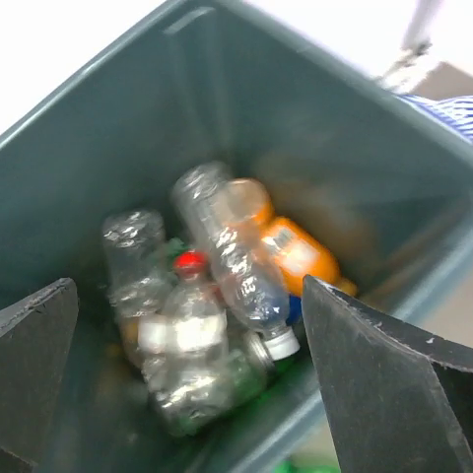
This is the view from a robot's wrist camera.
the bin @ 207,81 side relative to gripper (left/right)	Right.
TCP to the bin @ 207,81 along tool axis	254 millimetres.
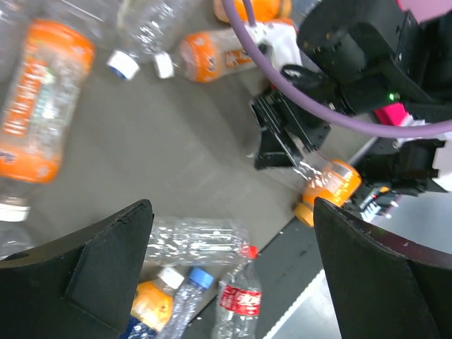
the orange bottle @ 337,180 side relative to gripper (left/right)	Right.
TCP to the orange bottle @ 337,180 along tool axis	195 millimetres.
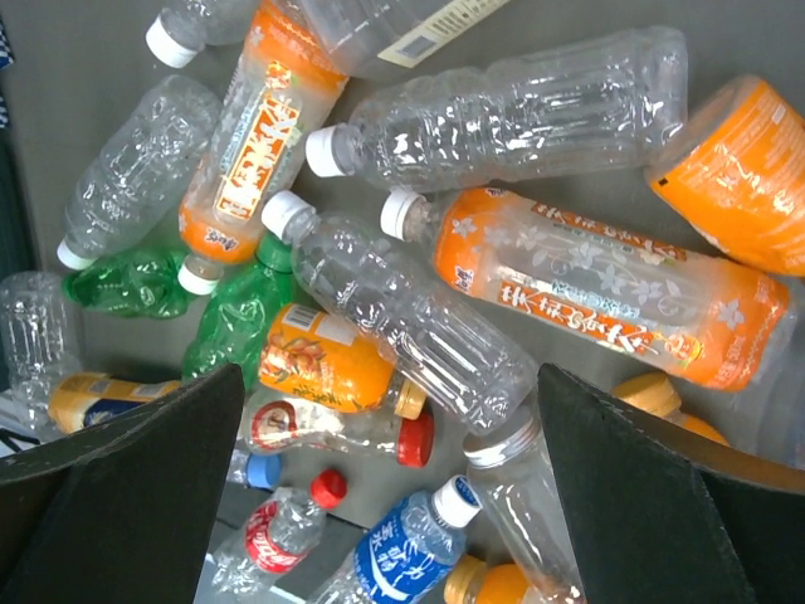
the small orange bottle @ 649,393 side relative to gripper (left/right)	Right.
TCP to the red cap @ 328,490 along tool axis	69 millimetres.
